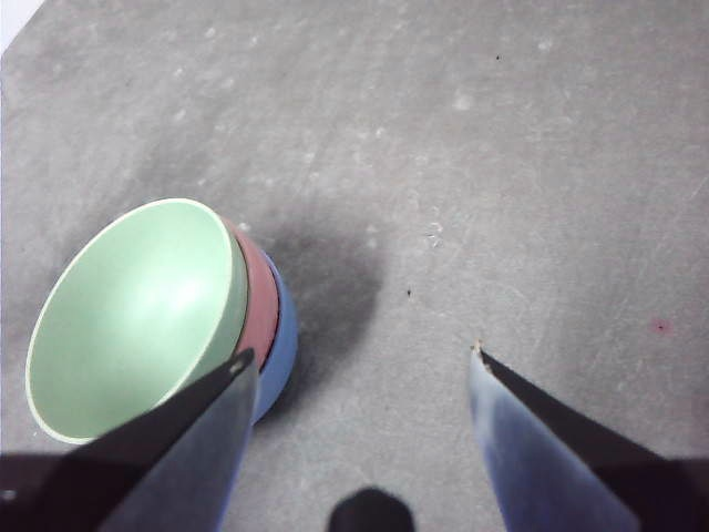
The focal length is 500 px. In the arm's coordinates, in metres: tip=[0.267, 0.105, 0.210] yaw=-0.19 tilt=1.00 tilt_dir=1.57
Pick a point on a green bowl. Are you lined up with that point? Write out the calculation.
Green bowl: at (132, 315)
Where the gripper would land if lowered vertically: (458, 496)
Gap right in the picture ≈ -0.207 m
Gap up in the picture ≈ 0.115 m
Picture right, in the arm's axes = (cos(yaw), sin(yaw)) = (cos(-0.19), sin(-0.19)) = (0.982, -0.189)
Picture up, in the arm's axes = (-sin(yaw), cos(yaw)) = (0.189, 0.982)
Move = gap right × picture right + gap up × picture up = -0.207 × (0.982, -0.189) + 0.115 × (0.189, 0.982) = (-0.182, 0.152) m
Target = tip + move = (0.267, 0.105) + (-0.182, 0.152) = (0.085, 0.257) m
Distance to move = √((-0.182)² + 0.152²) = 0.237 m
Lined up (within 0.02 m)? 0.237 ≥ 0.02, so no
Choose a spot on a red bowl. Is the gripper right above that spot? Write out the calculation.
Red bowl: at (259, 306)
Where the gripper would land if lowered vertically: (458, 496)
Gap right in the picture ≈ -0.088 m
Gap up in the picture ≈ 0.084 m
Picture right, in the arm's axes = (cos(yaw), sin(yaw)) = (cos(-0.19), sin(-0.19)) = (0.982, -0.189)
Picture up, in the arm's axes = (-sin(yaw), cos(yaw)) = (0.189, 0.982)
Move = gap right × picture right + gap up × picture up = -0.088 × (0.982, -0.189) + 0.084 × (0.189, 0.982) = (-0.071, 0.099) m
Target = tip + move = (0.267, 0.105) + (-0.071, 0.099) = (0.196, 0.204) m
Distance to move = √((-0.071)² + 0.099²) = 0.122 m
Lined up (within 0.02 m)? 0.122 ≥ 0.02, so no
